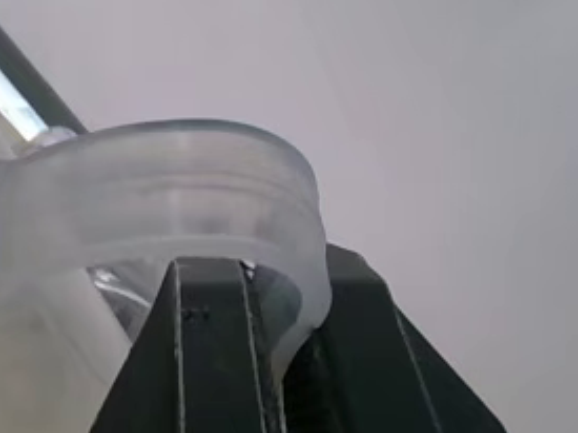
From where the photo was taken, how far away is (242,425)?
0.064m

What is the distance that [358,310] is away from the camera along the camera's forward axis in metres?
0.077

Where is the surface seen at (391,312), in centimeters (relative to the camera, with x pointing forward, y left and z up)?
(7.7, -0.9, -0.9)

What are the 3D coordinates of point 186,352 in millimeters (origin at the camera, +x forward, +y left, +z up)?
(69, 9, -11)

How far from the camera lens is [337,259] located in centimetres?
8.3

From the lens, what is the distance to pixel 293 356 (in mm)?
77

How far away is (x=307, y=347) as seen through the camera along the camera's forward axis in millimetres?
75

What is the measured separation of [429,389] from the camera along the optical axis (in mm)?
70

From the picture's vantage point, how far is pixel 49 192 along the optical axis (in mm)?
83

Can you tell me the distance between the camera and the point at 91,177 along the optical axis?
8.4cm

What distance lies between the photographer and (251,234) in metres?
0.079

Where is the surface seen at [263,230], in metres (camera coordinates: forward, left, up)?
(0.079, 0.002, -0.001)
